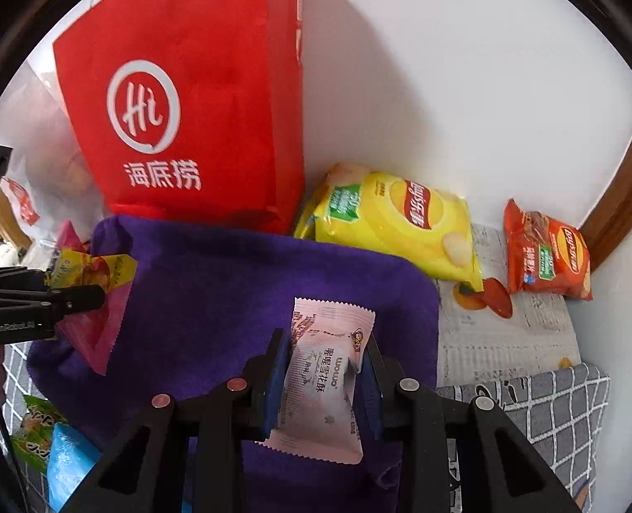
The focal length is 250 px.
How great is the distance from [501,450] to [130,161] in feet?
0.967

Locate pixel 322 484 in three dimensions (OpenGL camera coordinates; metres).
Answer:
(0.003, -0.141, -0.111)

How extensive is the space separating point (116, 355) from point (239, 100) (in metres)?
0.220

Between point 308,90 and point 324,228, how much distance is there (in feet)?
0.469

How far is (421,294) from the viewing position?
18.3 centimetres

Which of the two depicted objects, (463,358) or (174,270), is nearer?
(463,358)

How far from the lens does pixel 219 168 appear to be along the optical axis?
6.75 inches

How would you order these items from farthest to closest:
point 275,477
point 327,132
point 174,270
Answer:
point 327,132 → point 174,270 → point 275,477

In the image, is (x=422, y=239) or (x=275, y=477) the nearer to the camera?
(x=275, y=477)

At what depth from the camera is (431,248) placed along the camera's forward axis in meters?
0.215

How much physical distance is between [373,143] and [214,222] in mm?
181

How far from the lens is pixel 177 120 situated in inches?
5.64

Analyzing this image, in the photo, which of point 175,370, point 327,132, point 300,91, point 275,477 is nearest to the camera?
point 275,477

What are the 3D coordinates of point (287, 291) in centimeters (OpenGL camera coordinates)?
(-2.4, -2.9, -20.8)

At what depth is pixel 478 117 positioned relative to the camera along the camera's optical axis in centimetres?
19.8

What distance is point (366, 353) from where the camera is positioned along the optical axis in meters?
0.094

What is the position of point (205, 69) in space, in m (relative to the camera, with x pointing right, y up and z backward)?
(-0.067, 0.114, -0.113)

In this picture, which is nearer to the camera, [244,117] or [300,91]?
[244,117]

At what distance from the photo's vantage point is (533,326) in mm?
199

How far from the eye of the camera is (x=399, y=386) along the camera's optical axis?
7.0 cm

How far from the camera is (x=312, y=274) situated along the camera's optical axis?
212 millimetres

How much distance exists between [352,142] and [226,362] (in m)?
0.243

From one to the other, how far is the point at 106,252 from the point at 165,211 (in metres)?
0.090
